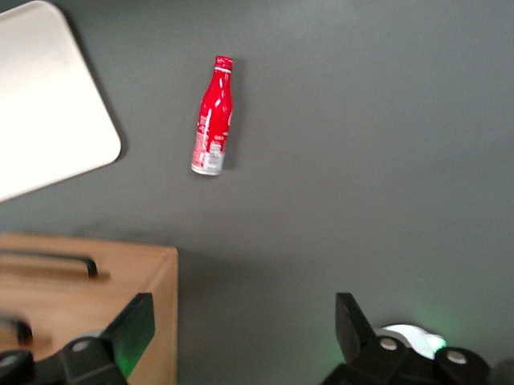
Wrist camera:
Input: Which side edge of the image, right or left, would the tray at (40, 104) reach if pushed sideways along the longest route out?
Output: Right.
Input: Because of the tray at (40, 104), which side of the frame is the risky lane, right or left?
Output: Left.
